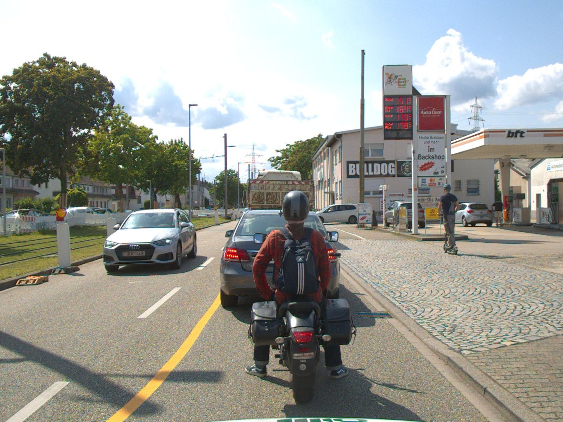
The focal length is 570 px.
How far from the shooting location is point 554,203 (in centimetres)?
3037

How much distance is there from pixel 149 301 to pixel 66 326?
1960mm

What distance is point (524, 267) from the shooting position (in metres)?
12.9

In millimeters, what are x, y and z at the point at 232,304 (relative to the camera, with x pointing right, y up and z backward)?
(-745, -1367, -8745)

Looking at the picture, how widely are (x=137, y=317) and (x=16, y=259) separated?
1260cm

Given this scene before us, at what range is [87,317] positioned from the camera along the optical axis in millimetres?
8254

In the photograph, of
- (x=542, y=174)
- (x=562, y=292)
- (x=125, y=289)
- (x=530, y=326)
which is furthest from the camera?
(x=542, y=174)

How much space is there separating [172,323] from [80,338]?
128 cm

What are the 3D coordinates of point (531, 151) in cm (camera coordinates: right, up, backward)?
(1469, 337, -3314)

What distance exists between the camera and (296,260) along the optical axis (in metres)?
4.55

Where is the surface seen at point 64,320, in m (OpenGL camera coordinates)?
(-3.04, -1.46, -8.02)

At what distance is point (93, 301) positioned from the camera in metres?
9.60

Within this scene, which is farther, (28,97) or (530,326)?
(28,97)

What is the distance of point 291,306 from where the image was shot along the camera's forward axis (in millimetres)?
4847

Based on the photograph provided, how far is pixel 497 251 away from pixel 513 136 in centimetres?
1295

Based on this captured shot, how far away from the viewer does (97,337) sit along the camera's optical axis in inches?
270

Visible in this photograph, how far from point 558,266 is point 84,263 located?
1251 cm

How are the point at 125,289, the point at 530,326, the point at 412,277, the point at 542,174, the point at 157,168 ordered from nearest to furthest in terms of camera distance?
the point at 530,326 → the point at 125,289 → the point at 412,277 → the point at 542,174 → the point at 157,168

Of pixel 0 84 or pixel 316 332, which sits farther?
pixel 0 84

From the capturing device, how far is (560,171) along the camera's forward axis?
147 ft

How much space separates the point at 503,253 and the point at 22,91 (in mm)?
35001

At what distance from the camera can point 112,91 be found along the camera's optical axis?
136ft

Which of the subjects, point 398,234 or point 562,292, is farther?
point 398,234
